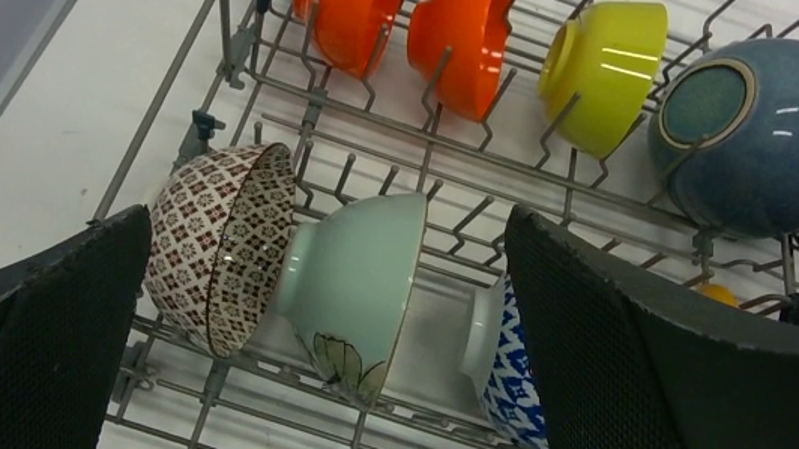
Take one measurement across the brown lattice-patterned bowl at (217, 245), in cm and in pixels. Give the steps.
Physical size: about 9.6 cm
Edges: (186, 337), (245, 146)
Size in pixels = sqrt((245 - 186)^2 + (337 - 146)^2) = 200 px
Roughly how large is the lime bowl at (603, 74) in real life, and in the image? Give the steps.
Physical size: about 10.1 cm
Edges: (568, 141), (630, 1)
Size in pixels = sqrt((630 - 568)^2 + (141 - 1)^2) = 153 px
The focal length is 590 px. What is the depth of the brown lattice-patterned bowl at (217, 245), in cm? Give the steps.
Distance = focal length * physical size / size in pixels = 590 * 9.6 / 200 = 28.3 cm
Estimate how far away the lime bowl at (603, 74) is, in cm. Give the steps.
Distance = focal length * physical size / size in pixels = 590 * 10.1 / 153 = 38.9 cm
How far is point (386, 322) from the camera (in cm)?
26.8
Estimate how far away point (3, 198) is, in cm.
40.1
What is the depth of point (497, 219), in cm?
44.0
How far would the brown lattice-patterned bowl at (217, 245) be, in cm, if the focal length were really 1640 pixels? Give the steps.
Distance = focal length * physical size / size in pixels = 1640 * 9.6 / 200 = 78.7 cm
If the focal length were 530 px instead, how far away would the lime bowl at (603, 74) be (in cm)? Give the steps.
Distance = focal length * physical size / size in pixels = 530 * 10.1 / 153 = 35.0 cm
